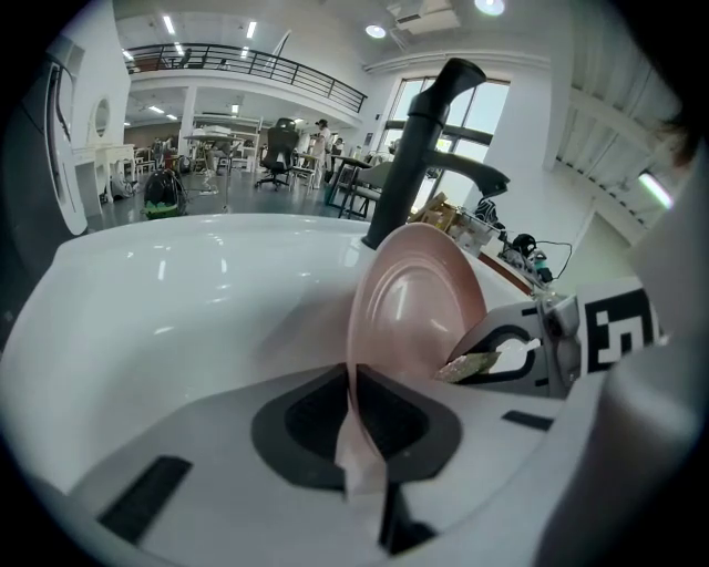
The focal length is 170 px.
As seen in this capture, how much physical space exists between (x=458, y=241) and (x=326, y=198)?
2.413m

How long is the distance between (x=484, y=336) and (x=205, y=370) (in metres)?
0.208

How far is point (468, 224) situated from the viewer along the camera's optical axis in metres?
2.603

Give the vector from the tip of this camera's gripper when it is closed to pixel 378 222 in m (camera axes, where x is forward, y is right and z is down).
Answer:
(0.074, 0.023, -0.123)

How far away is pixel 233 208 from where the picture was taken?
1374 millimetres

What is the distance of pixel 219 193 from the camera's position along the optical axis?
1.657m

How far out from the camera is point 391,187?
0.525ft

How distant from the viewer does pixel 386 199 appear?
16.9 cm

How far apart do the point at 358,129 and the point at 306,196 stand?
13.899 ft

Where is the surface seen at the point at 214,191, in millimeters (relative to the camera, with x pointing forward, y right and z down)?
(1609, -1754, -1178)

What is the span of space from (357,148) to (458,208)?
89.91 inches

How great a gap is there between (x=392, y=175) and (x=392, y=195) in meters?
0.022

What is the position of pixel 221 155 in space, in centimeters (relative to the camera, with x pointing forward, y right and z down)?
(270.7, -304.9, -298.1)

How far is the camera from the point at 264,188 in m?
2.397

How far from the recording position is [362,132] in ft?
14.217

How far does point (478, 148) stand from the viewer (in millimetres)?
2508

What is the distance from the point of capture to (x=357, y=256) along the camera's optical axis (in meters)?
0.171

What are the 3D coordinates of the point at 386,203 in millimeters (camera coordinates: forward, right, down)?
(170, 38, -87)

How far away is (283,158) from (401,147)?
291.9cm
